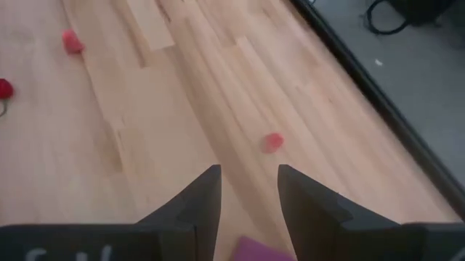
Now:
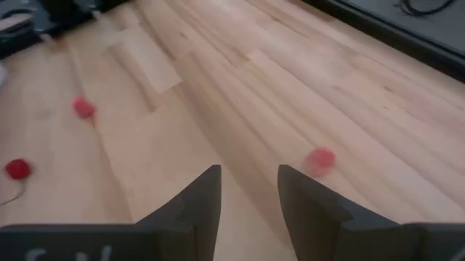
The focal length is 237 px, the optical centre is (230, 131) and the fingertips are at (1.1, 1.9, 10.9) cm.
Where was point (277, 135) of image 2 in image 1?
[246, 115]
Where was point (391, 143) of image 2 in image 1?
[320, 139]
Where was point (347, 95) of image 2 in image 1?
[302, 97]
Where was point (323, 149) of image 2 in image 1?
[277, 134]
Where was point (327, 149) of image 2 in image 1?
[279, 134]
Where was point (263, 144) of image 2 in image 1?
[235, 120]
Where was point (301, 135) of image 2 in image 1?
[263, 120]
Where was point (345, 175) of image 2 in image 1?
[286, 155]
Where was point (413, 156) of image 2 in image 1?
[330, 150]
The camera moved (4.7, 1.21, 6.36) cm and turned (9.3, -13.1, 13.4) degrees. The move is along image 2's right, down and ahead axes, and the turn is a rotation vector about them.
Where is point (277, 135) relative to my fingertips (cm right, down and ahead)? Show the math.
In image 1: (246, 115)
Lens distortion: small
Corrected for the turn = (246, 115) rotated by (-9.3, 13.1, -13.4) degrees = (302, 144)
Disparity in x = 302 - 277 = 25 px
Pixels from centre = 302 - 230 = 72 px
Depth = (focal length · move right - pixels from centre · move ahead) / disparity = (237 · 4.7 - 72 · 6.36) / 25 = (1113.9 - 457.92) / 25 = 655.98 / 25 = 26.2 cm
Right of the camera = (x - centre x) · depth / focal length = (277 - 230) · 26.2 / 237 = 5.2 cm
Down from the camera = (y - centre y) · depth / focal length = (135 - 131) · 26.2 / 237 = 0.4 cm
From the fingertips = (right, down, depth) - fingertips = (5.2, 0.4, 26.2) - (1.1, 1.9, 10.9) = (4.1, -1.5, 15.3) cm
Between the fingers? no
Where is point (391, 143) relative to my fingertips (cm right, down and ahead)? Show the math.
In image 1: (320, 139)
Lens distortion: small
Corrected for the turn = (320, 139) rotated by (-9.3, 13.1, -13.4) degrees = (395, 150)
Disparity in y = 150 - 143 = 7 px, too small to triangulate
Estimated depth ≈ 24.1 cm
Right of the camera ≈ 16.6 cm
Down from the camera ≈ 1.3 cm
From the fingertips = (right, down, depth) - fingertips = (16.6, 1.3, 24.1) - (1.1, 1.9, 10.9) = (15.5, -0.6, 13.2) cm
Between the fingers? no
